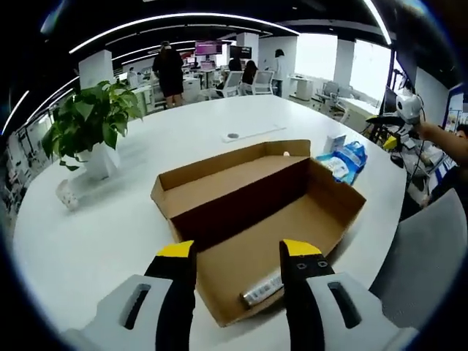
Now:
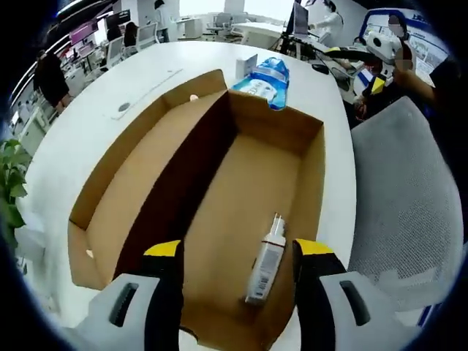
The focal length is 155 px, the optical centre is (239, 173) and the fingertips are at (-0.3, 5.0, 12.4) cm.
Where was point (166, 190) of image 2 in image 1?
[233, 203]
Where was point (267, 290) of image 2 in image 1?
[264, 296]
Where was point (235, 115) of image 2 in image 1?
[308, 177]
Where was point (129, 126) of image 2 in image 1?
[234, 151]
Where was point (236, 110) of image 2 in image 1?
[310, 173]
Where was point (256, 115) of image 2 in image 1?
[321, 182]
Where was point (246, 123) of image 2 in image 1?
[313, 186]
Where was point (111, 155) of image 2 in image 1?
[211, 162]
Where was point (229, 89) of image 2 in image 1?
[312, 157]
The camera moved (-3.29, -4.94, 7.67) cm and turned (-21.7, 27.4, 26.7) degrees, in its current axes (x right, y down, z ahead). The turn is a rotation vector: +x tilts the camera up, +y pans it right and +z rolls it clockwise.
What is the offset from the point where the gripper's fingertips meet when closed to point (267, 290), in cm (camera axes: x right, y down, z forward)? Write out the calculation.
Match in image 1: (264, 296)
Lens distortion: too large to triangulate
Depth ≈ 13.7 cm
Right of the camera ≈ 3.2 cm
Down from the camera ≈ 13.3 cm
Offset = (right, down, depth) - fingertips = (3.2, 13.3, 13.7) - (-0.3, 5.0, 12.4) = (3.5, 8.3, 1.3) cm
Between the fingers? no
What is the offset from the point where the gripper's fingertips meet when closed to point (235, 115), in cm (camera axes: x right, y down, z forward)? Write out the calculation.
Match in image 1: (308, 177)
Lens distortion: too large to triangulate
Depth ≈ 24.1 cm
Right of the camera ≈ -0.7 cm
Down from the camera ≈ -9.6 cm
Offset = (right, down, depth) - fingertips = (-0.7, -9.6, 24.1) - (-0.3, 5.0, 12.4) = (-0.4, -14.6, 11.7) cm
Between the fingers? no
